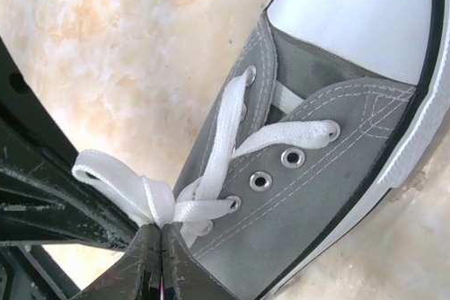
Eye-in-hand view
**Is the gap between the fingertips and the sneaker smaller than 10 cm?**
Yes.

